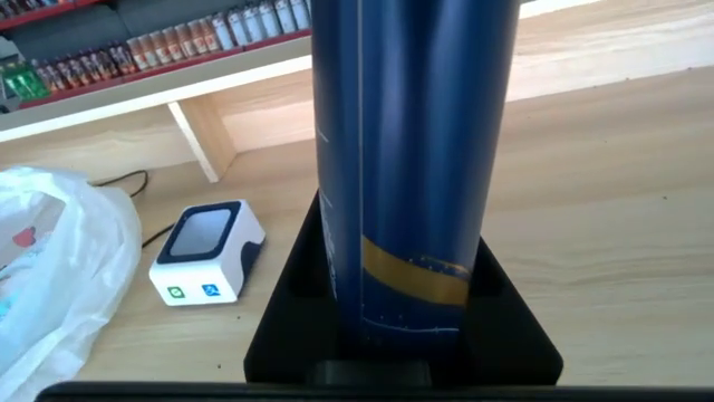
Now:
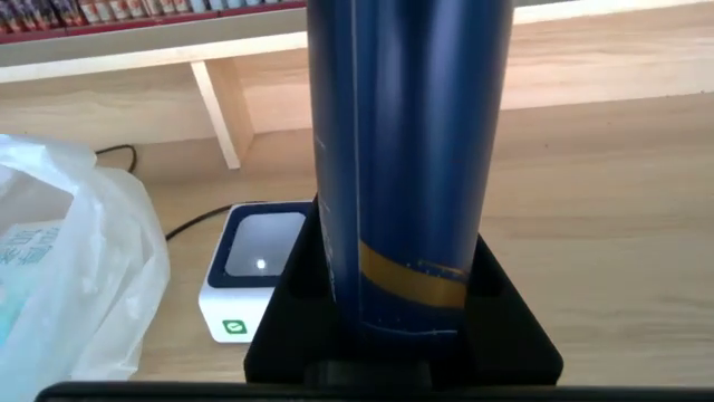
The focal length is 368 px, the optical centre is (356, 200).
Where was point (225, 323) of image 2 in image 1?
[169, 289]
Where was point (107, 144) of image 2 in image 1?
[125, 171]
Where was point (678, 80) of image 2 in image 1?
[596, 73]
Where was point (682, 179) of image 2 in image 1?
[571, 163]
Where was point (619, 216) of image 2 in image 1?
[501, 198]
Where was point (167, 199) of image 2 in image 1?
[163, 209]
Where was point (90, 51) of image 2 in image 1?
[105, 101]
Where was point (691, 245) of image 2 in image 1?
[550, 218]
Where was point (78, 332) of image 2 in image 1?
[66, 294]
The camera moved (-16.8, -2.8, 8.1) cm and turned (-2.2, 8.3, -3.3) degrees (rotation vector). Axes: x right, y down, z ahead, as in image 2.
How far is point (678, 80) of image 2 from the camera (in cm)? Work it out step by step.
Match in image 1: (596, 73)
Lens distortion: small
Without the rotation = (596, 73) rotated by (2.2, -8.3, 3.3) degrees = (535, 79)
Shift in x = 535 - 678 = -143 px
Pixels from centre = 535 - 356 = 179 px
Depth = (focal length * move right - pixels from centre * move ahead) / shift = (368 * (-16.8) - 179 * 8.1) / (-143) = (-6182.4 - 1449.9) / (-143) = -7632.3 / (-143) = 53.4 cm
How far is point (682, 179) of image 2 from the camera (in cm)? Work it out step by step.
Match in image 1: (571, 163)
Lens distortion: small
Without the rotation = (571, 163) rotated by (2.2, -8.3, 3.3) degrees = (507, 162)
Shift in x = 507 - 682 = -175 px
Pixels from centre = 507 - 356 = 151 px
Depth = (focal length * move right - pixels from centre * move ahead) / shift = (368 * (-16.8) - 151 * 8.1) / (-175) = (-6182.4 - 1223.1) / (-175) = -7405.5 / (-175) = 42.3 cm
